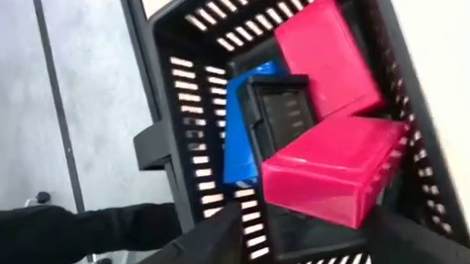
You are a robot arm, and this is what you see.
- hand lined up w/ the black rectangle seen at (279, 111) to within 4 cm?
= Yes.
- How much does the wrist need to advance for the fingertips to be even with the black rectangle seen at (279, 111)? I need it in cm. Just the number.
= 5.2
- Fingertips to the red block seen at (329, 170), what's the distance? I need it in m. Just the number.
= 0.023
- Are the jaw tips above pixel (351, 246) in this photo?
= Yes.
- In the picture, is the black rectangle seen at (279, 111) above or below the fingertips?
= Above.
